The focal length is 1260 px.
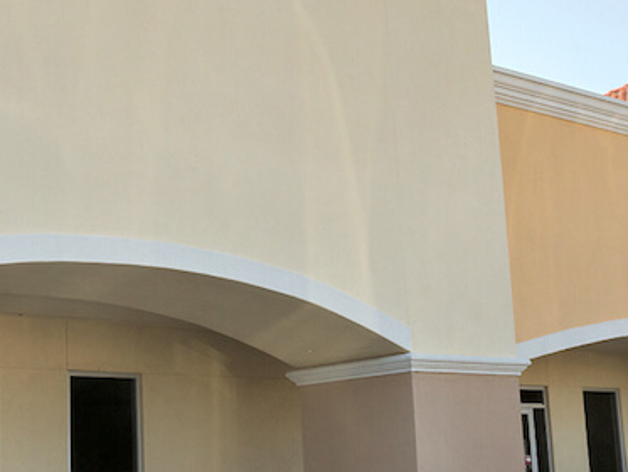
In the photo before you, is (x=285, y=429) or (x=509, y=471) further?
(x=285, y=429)

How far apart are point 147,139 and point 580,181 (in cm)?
722

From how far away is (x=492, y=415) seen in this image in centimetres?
1365

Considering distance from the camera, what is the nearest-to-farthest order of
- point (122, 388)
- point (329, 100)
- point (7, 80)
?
1. point (7, 80)
2. point (329, 100)
3. point (122, 388)

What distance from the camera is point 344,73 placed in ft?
42.9

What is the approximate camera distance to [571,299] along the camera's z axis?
15974mm

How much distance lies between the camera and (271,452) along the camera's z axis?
16576mm

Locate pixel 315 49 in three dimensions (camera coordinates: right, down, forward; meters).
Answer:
(0.01, -1.90, 12.91)

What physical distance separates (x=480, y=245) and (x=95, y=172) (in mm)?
4907

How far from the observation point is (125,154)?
1113 cm

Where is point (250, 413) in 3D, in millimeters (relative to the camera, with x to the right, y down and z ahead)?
(-841, 2309, 16422)

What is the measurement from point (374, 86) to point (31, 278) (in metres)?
4.24

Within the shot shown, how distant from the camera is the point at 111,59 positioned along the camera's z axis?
11.2m

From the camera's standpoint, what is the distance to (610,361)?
2145cm

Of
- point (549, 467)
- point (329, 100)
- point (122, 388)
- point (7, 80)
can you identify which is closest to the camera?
point (7, 80)

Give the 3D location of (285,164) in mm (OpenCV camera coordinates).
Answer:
(-286, -700, 12336)

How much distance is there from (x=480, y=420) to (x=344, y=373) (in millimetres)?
1511

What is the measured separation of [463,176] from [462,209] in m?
0.39

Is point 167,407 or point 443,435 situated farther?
point 167,407

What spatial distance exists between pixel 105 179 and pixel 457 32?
5.19 meters

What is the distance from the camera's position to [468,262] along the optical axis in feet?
45.5

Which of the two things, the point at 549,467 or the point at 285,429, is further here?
the point at 549,467

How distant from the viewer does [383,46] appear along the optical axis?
13535 millimetres
